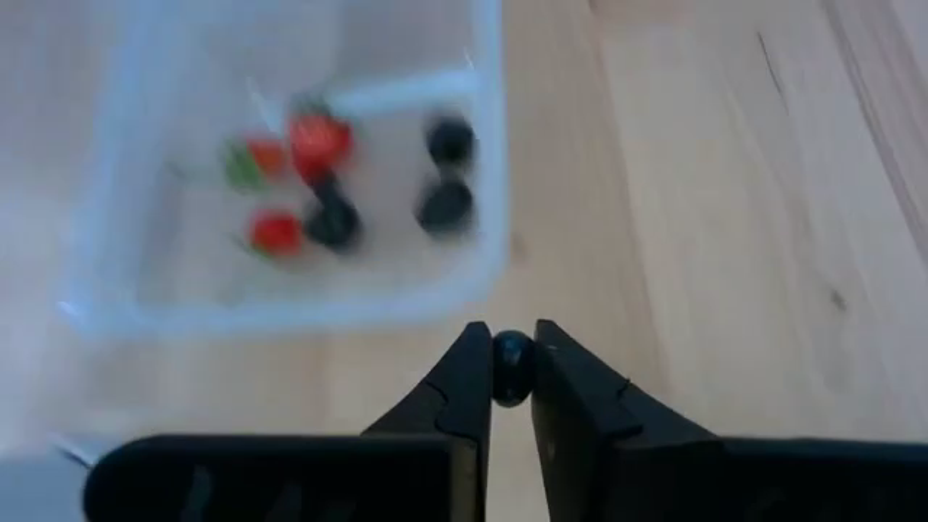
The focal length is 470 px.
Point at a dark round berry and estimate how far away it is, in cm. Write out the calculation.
Position in the image: (445, 208)
Opposite edges: (425, 229), (467, 187)
Size in pixels = √((467 − 425)² + (229 − 187)²) = 59 px
True size ≈ 2.7 cm
Depth = focal length × true size / size in pixels = 470 × 2.7 / 59 = 21.5 cm
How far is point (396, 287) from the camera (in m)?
0.217
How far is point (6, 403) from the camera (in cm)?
25.4
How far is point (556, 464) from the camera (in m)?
0.082
